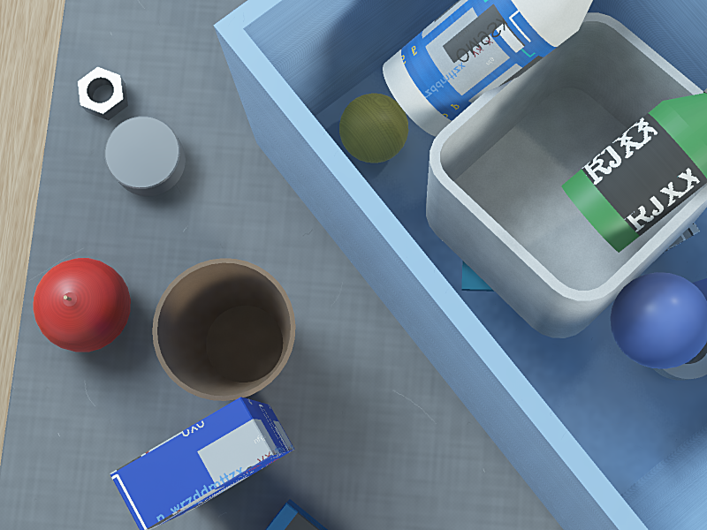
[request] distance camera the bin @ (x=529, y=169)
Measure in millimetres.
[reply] 638 millimetres
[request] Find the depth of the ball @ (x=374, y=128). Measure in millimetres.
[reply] 690 millimetres
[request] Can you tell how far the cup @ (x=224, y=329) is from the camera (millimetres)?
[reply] 715 millimetres
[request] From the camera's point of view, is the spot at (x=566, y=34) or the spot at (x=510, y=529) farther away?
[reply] The spot at (x=510, y=529)
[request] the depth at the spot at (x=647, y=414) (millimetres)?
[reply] 703 millimetres
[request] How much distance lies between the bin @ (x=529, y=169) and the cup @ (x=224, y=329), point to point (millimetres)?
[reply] 250 millimetres
